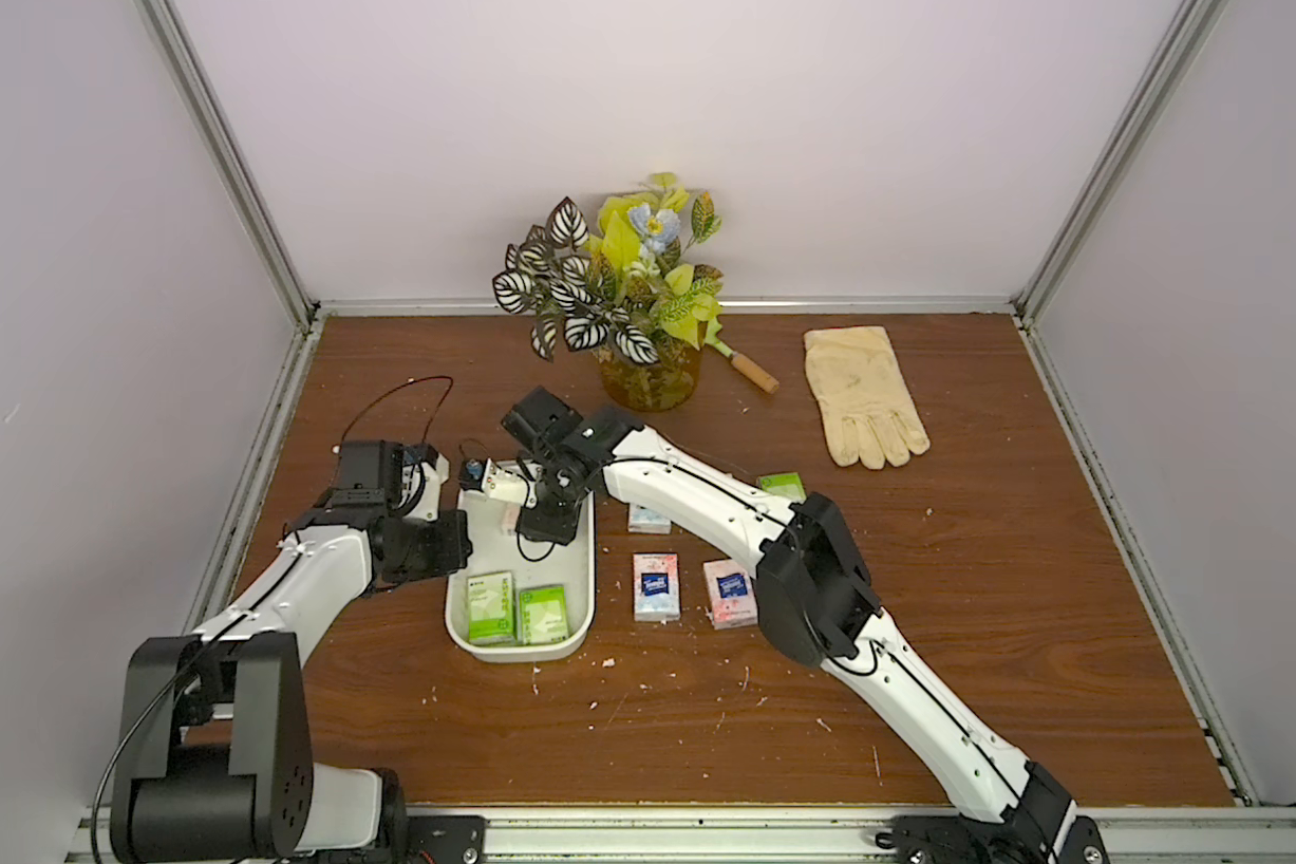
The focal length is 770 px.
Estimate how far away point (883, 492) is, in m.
1.02
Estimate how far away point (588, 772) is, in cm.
80.6
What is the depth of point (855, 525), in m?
0.99
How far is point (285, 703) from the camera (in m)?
0.45
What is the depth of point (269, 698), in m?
0.44
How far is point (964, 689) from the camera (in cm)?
85.7
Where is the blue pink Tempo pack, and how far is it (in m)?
(656, 573), 0.913 m
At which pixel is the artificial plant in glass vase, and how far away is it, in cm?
(626, 286), 94.5 cm
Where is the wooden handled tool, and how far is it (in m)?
(755, 376), 1.128 m
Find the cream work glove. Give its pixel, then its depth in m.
(872, 419), 1.081 m
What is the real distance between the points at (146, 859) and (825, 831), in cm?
62.1
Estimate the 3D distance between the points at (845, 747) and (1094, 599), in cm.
37.4
